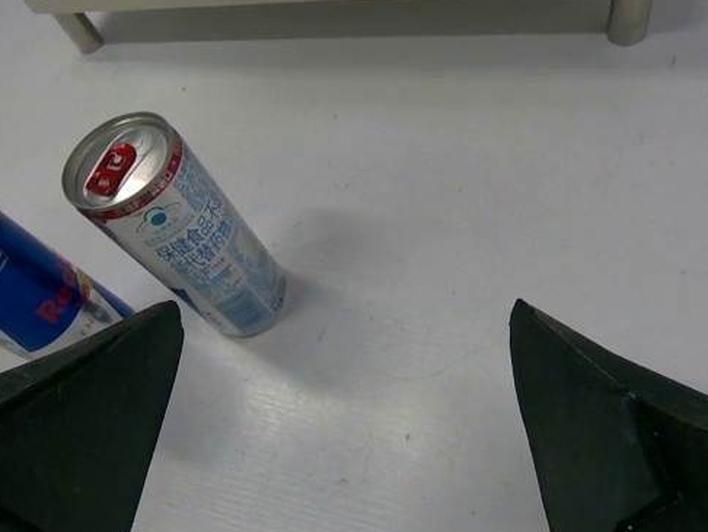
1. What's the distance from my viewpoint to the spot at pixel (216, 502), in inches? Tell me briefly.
The spot at pixel (216, 502) lies at roughly 12 inches from the camera.
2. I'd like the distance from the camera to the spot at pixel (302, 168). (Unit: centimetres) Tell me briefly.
The estimated depth of the spot at pixel (302, 168) from the camera is 39 centimetres.
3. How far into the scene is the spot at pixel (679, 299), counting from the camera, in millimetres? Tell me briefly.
The depth of the spot at pixel (679, 299) is 282 millimetres.
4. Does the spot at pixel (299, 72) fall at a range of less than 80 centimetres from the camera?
yep
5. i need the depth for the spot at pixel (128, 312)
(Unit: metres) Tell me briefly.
From the viewpoint of this photo, the spot at pixel (128, 312) is 0.34 metres away.
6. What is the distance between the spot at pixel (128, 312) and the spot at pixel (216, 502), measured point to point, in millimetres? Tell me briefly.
Going straight from the spot at pixel (128, 312) to the spot at pixel (216, 502) covers 120 millimetres.
